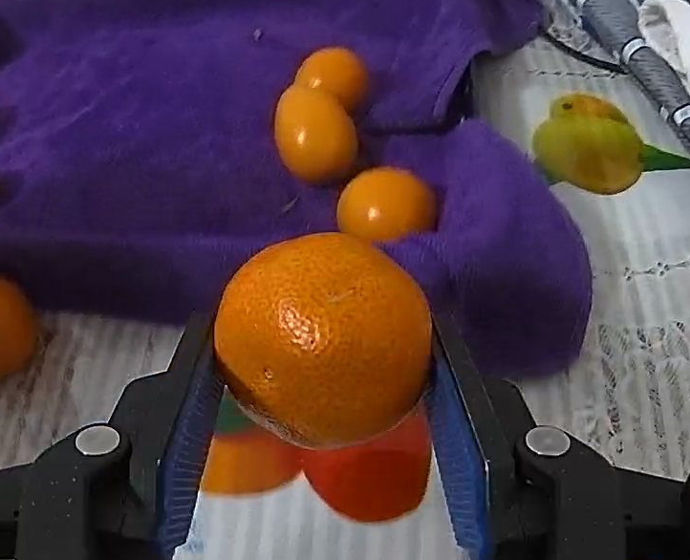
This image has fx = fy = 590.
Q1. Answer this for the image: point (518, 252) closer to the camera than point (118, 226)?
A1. Yes.

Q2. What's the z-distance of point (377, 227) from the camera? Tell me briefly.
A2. It's 19.3cm away.

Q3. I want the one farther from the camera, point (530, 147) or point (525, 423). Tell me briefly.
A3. Point (530, 147) lies farther out.

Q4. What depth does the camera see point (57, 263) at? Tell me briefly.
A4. Roughly 19.7cm from the viewpoint.

